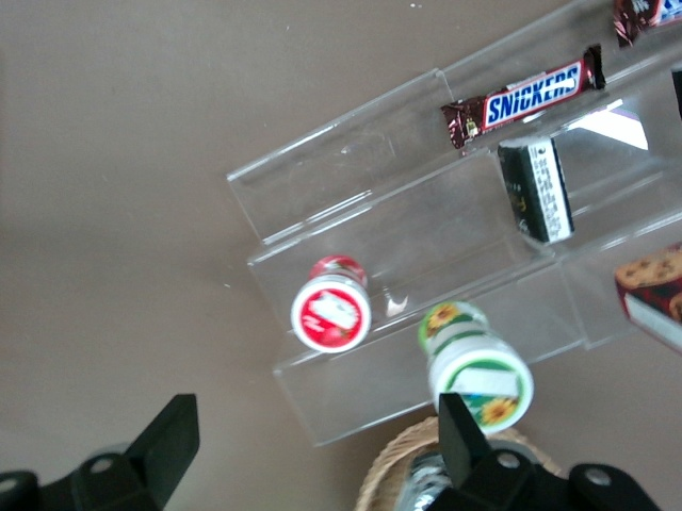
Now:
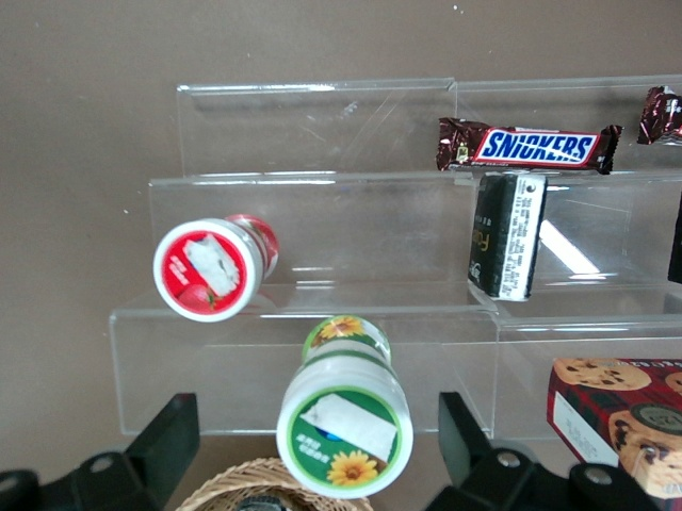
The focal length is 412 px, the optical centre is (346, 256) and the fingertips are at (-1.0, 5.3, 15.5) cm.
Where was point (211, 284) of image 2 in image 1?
[339, 324]
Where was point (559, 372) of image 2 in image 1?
[621, 281]
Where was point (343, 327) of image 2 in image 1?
[444, 314]
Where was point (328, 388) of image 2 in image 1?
[459, 367]
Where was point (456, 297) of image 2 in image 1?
[516, 251]
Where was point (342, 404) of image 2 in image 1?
[473, 373]
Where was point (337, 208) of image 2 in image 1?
[393, 221]
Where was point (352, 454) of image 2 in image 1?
[493, 400]
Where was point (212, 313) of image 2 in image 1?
[348, 342]
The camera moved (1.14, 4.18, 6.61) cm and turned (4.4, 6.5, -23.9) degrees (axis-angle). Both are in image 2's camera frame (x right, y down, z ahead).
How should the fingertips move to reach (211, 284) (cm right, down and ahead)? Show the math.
Match in image 1: (339, 324)
Lens distortion: small
With the camera's turn undone = (339, 324) rotated by (-4.4, -6.5, 23.9) degrees = (258, 338)
Parallax in y = 338 - 284 = 54 px
Pixels from centre = 338 - 256 = 82 px
Depth = (focal length · move down - pixels from centre · move ahead) / parallax = (412 · 4.18 - 82 · 6.61) / 54 = (1722.16 - 542.02) / 54 = 1180.14 / 54 = 21.9 cm
Right of the camera = (x - centre x) · depth / focal length = (211 - 346) · 21.9 / 412 = -7.2 cm
Down from the camera = (y - centre y) · depth / focal length = (284 - 256) · 21.9 / 412 = 1.5 cm
From the fingertips = (right, down, depth) - fingertips = (-7.2, 1.5, 21.9) - (-1.0, 5.3, 15.5) = (-6.2, -3.8, 6.4) cm
Is that point where the fingertips would close? no
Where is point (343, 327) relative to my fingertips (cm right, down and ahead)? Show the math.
Match in image 1: (444, 314)
Lens distortion: small
With the camera's turn undone = (444, 314) rotated by (-4.4, -6.5, 23.9) degrees = (360, 370)
Parallax in y = 370 - 327 = 43 px
Pixels from centre = 370 - 256 = 114 px
Depth = (focal length · move down - pixels from centre · move ahead) / parallax = (412 · 4.18 - 114 · 6.61) / 43 = (1722.16 - 753.54) / 43 = 968.62 / 43 = 22.5 cm
Right of the camera = (x - centre x) · depth / focal length = (343 - 346) · 22.5 / 412 = -0.2 cm
Down from the camera = (y - centre y) · depth / focal length = (327 - 256) · 22.5 / 412 = 3.9 cm
From the fingertips = (right, down, depth) - fingertips = (-0.2, 3.9, 22.5) - (-1.0, 5.3, 15.5) = (0.8, -1.4, 7.0) cm
Is that point where the fingertips would close? no
